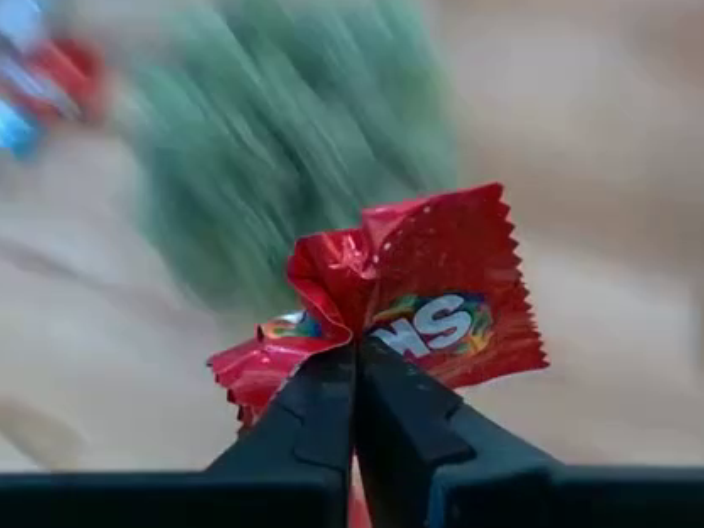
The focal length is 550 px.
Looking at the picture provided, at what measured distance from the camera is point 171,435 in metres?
0.312

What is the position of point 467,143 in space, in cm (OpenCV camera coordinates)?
(6.3, -6.7, 31.2)

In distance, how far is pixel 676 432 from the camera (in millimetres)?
262

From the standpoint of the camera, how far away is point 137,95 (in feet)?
1.211

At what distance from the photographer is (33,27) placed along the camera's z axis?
388 millimetres

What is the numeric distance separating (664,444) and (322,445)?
0.831ft

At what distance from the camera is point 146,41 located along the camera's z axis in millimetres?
378

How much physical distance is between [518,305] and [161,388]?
256mm

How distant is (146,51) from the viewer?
376 millimetres

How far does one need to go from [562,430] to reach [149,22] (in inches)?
14.49

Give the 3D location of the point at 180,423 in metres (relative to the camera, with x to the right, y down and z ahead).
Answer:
(-0.100, 0.093, 0.312)

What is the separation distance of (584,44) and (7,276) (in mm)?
390

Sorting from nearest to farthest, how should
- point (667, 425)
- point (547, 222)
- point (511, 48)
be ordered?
point (667, 425) → point (547, 222) → point (511, 48)

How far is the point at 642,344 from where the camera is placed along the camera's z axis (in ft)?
0.894

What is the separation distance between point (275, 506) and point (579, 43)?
0.334m

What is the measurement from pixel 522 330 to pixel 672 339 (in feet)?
0.611

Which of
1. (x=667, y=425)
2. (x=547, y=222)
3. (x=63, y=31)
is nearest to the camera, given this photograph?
(x=667, y=425)

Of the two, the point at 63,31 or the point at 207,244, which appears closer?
the point at 207,244

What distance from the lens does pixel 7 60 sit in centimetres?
39.4

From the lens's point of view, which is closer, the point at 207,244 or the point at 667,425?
the point at 667,425

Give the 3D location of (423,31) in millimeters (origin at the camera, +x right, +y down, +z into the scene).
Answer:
(42, -139, 332)

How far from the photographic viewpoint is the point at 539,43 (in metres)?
0.315
